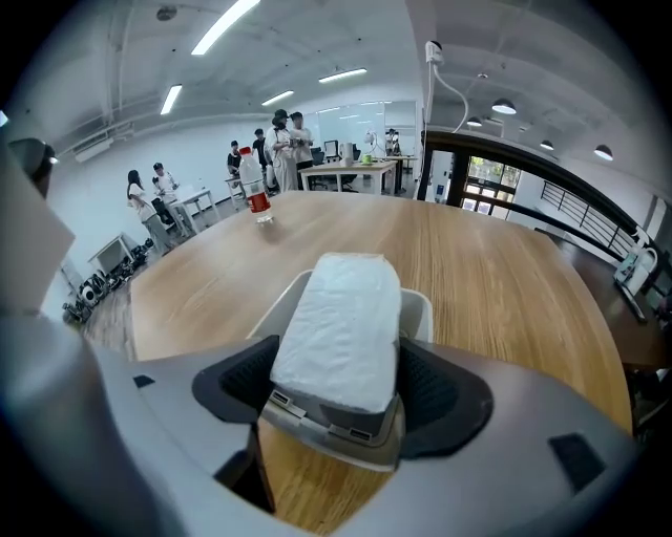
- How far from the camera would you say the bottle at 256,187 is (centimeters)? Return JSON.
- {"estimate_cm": 39.5}
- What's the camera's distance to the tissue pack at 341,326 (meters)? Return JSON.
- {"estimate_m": 0.069}
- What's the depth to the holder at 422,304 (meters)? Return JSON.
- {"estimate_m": 0.125}
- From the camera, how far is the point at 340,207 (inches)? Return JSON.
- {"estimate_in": 19.3}
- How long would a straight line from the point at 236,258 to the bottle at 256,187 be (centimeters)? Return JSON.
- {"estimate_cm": 22.2}
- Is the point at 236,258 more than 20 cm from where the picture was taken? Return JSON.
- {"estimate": true}
